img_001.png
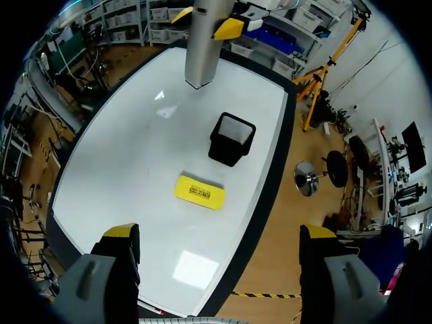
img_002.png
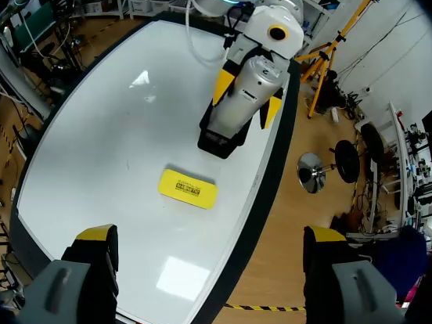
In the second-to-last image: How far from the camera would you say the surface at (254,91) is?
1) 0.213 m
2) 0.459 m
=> 2
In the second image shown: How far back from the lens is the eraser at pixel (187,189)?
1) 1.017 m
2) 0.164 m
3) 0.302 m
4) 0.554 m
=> 3
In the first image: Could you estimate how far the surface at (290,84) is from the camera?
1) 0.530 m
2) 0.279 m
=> 1
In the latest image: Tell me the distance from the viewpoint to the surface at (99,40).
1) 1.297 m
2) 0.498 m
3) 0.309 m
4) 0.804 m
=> 1
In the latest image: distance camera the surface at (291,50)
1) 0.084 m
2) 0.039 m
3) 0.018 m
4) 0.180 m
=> 4
